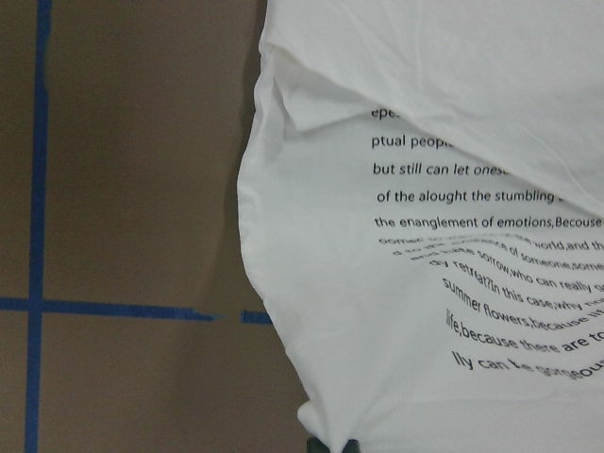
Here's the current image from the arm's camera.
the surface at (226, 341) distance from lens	354 mm
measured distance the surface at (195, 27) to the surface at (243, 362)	262 mm
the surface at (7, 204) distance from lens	320 mm
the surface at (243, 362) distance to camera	359 mm
